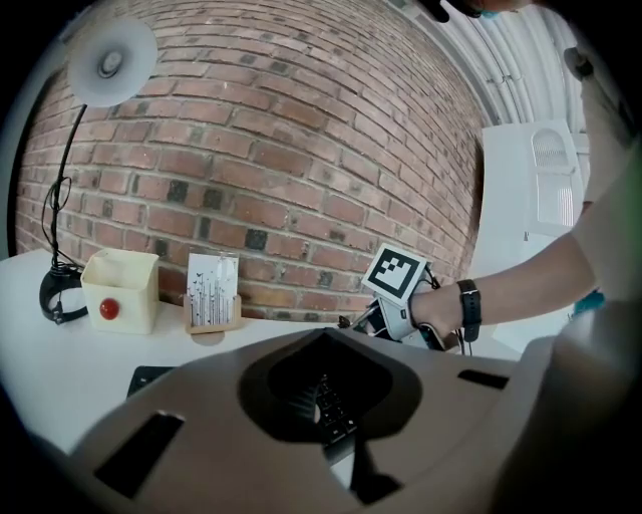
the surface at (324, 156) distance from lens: 30.0 cm
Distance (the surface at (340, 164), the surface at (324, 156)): 4.2 cm
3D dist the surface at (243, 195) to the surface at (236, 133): 13.0 cm
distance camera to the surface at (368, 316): 19.4 cm
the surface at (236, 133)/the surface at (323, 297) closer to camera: the surface at (236, 133)
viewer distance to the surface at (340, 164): 31.7 cm
